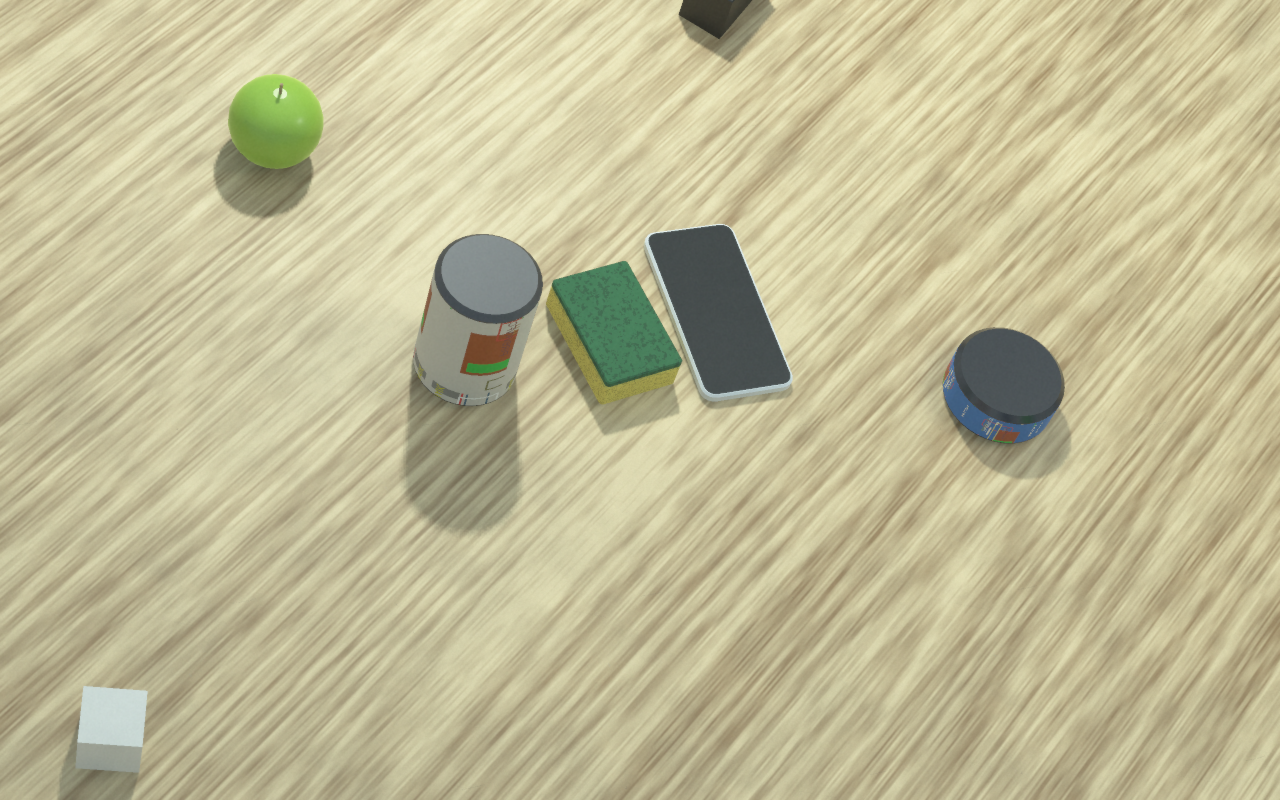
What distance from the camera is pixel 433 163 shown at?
1.902 m

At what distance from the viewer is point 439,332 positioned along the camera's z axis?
173.1cm

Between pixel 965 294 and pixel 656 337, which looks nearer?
pixel 656 337

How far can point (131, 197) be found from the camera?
1825 millimetres

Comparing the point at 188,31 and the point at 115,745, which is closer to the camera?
the point at 115,745

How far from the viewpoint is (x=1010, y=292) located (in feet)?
6.409

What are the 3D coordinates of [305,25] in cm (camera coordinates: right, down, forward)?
(-25.5, -28.6, 194.9)

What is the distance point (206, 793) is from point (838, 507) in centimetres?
49.6

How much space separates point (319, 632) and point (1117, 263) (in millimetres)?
716

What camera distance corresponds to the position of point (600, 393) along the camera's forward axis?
5.921ft

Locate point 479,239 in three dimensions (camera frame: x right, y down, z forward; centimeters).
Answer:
(-10.9, -10.9, 173.2)

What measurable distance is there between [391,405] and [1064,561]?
0.492m

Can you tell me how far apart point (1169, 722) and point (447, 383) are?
55.2cm

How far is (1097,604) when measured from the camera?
181.1 centimetres

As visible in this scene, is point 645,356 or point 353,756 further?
point 645,356

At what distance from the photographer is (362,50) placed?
1.947 meters

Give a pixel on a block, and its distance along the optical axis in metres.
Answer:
[111, 729], 1.558 metres

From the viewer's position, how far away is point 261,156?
183.2 centimetres
